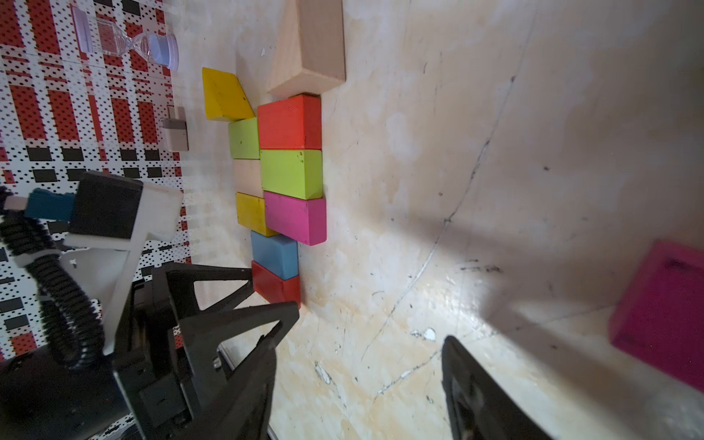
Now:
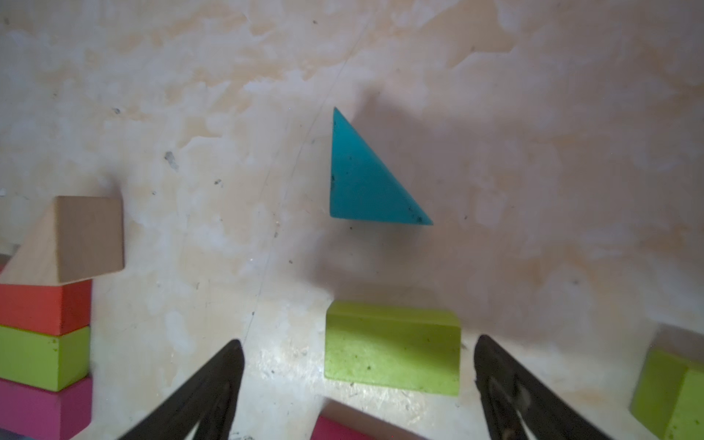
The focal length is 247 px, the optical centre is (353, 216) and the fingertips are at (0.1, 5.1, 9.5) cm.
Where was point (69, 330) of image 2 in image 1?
[309, 147]
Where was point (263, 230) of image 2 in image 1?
out of view
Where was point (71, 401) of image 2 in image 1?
[314, 212]
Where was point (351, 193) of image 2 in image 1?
out of view
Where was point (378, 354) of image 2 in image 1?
out of view
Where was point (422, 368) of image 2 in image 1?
out of view
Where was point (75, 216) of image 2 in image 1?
[310, 3]
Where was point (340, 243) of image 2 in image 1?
out of view
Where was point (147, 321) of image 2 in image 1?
[368, 133]
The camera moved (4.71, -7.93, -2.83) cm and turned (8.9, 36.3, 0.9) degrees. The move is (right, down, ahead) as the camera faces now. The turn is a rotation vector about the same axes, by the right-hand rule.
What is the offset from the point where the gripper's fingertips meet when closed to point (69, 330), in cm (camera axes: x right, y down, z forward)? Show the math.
In image 1: (309, 147)
Lens distortion: small, but non-square pixels can throw off triangulation
Estimated depth ≈ 14.3 cm
Right of the camera ≈ -16.5 cm
Down from the camera ≈ 6.2 cm
From the fingertips = (right, down, depth) - fingertips = (-16.5, 6.2, 14.3) - (0.1, 5.1, 9.5) = (-16.6, 1.1, 4.8) cm
Between the fingers? no
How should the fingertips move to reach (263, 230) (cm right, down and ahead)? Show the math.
In image 1: out of view, so can't triangulate
Estimated depth ≈ 13.4 cm
Right of the camera = (x - centre x) * depth / focal length = (263 - 353) * 13.4 / 247 = -4.9 cm
Down from the camera = (y - centre y) * depth / focal length = (230 - 216) * 13.4 / 247 = 0.8 cm
From the fingertips = (right, down, depth) - fingertips = (-4.9, 0.8, 13.4) - (0.1, 5.1, 9.5) = (-5.0, -4.3, 3.9) cm
Between the fingers? no
